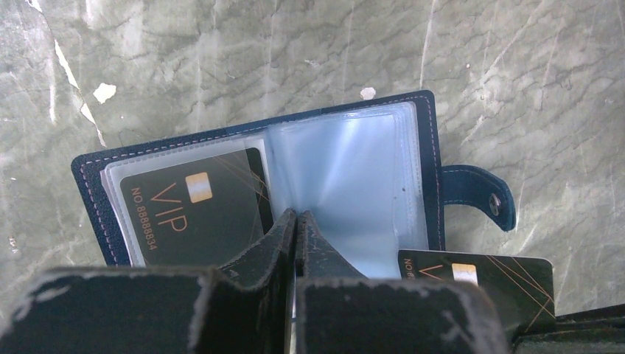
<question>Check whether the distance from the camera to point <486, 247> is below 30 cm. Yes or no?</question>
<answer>yes</answer>
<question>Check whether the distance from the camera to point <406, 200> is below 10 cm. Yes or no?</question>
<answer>no</answer>
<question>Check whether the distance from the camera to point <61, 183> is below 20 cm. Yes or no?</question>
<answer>yes</answer>
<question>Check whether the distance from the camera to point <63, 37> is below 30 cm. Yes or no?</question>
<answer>yes</answer>
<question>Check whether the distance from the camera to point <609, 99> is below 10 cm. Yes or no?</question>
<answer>no</answer>
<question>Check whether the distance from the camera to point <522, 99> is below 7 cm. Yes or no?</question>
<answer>no</answer>
